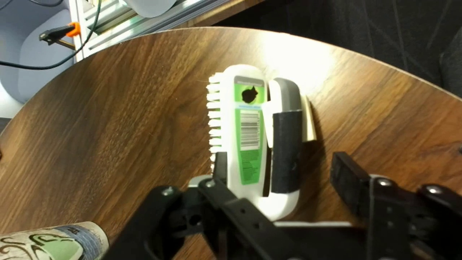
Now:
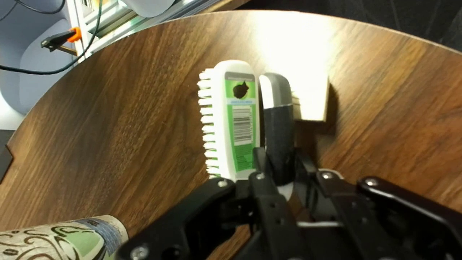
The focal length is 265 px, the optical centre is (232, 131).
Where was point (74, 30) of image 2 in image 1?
[73, 25]
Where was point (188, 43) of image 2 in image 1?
[179, 55]
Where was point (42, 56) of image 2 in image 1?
[41, 47]
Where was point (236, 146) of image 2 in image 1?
moved
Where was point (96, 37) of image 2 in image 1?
[94, 34]
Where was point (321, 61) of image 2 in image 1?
[308, 87]
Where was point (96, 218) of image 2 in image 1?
[77, 225]
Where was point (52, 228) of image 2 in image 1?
[30, 236]
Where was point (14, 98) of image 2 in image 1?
[12, 85]
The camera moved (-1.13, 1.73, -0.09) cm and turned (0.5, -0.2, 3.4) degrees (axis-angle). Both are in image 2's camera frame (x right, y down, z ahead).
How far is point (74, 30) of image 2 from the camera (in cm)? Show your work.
In image 1: (73, 25)
Lens distortion: small
Corrected for the turn = (73, 25) rotated by (-0.5, 0.2, -3.4) degrees = (69, 37)
Shift in y = 37 - 30 = 7 px, too small to triangulate
Depth ≈ 65.5 cm
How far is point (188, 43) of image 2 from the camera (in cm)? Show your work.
In image 1: (179, 55)
Lens distortion: small
Corrected for the turn = (179, 55) rotated by (-0.5, 0.2, -3.4) degrees = (176, 61)
Shift in y = 61 - 43 = 18 px
Pixels from centre = 61 - 131 = -70 px
Depth = (focal length * move down - pixels from centre * move ahead) / shift = (265 * 1.73 - (-70) * (-0.09)) / 18 = (458.45 - 6.3) / 18 = 452.15 / 18 = 25.1 cm
